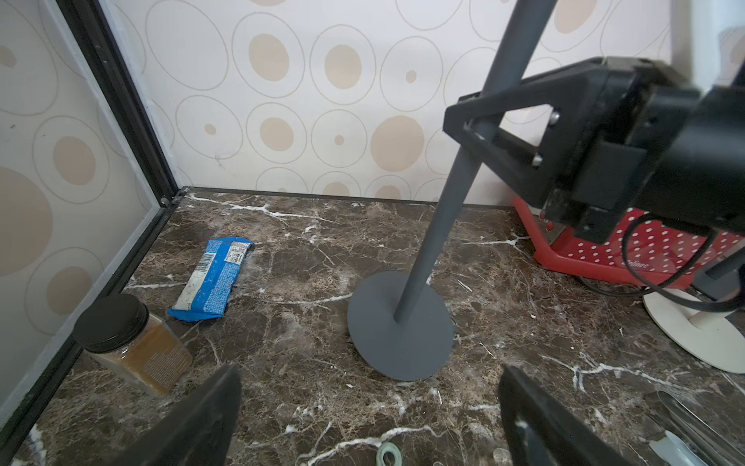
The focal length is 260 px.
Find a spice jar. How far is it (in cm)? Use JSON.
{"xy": [125, 337], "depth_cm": 20.4}
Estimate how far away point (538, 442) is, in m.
0.076
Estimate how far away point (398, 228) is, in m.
0.480
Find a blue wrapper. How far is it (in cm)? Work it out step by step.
Position in the image: (203, 299)
Opposite edges: (194, 268), (230, 289)
Size in pixels = √((230 − 194)² + (289 − 268)²) = 42 px
Physical size ≈ 5.7 cm
Distance = focal length × physical size ÷ size in pixels = 260 × 5.7 ÷ 42 = 35.3 cm
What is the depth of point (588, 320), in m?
0.395
